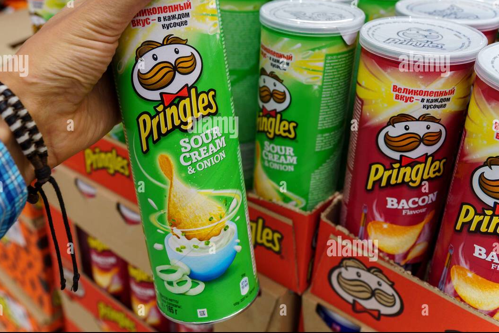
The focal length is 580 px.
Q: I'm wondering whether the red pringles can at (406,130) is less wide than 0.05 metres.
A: No.
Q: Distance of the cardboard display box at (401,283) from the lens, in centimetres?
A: Roughly 41.3 centimetres.
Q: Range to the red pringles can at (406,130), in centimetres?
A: 38.0 centimetres or so.
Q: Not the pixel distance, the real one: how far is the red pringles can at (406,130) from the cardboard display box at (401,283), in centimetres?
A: That's roughly 11.4 centimetres.
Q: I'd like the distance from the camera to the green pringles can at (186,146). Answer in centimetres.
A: Roughly 38.2 centimetres.
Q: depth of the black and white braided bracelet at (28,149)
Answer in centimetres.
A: It's about 40.2 centimetres away.
